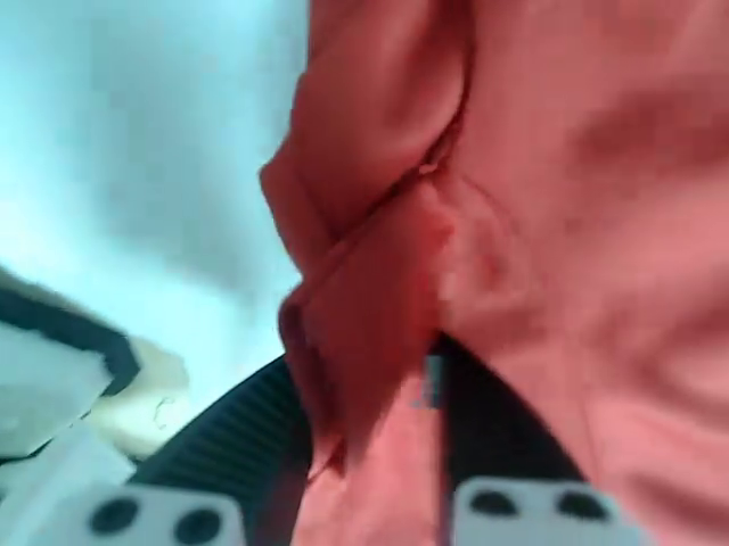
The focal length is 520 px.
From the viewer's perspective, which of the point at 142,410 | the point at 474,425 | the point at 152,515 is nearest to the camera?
the point at 152,515

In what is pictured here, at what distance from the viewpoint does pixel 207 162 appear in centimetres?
11.4

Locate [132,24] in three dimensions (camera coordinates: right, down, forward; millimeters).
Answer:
(-44, -47, 101)

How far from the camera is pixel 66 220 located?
12.4 centimetres

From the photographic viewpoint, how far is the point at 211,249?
125 millimetres

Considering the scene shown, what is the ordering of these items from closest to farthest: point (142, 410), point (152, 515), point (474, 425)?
1. point (152, 515)
2. point (474, 425)
3. point (142, 410)

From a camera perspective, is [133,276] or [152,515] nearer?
[152,515]

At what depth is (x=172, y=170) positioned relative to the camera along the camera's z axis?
0.116 metres

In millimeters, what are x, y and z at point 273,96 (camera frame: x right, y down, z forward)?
(-17, -34, 105)

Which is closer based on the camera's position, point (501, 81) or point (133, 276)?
point (501, 81)

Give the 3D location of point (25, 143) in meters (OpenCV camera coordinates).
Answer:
(-0.074, -0.027, 0.115)

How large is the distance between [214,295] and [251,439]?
0.155 feet

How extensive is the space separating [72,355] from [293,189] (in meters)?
0.078

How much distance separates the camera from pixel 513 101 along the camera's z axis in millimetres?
102

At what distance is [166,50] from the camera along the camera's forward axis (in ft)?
0.338

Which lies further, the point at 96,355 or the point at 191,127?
the point at 96,355

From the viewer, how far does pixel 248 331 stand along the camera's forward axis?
5.36 inches

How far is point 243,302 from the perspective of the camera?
131mm

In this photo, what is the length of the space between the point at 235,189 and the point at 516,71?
6.4 centimetres

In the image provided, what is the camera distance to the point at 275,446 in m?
0.093

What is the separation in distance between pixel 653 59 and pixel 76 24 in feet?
0.362

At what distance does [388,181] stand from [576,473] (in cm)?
6.4
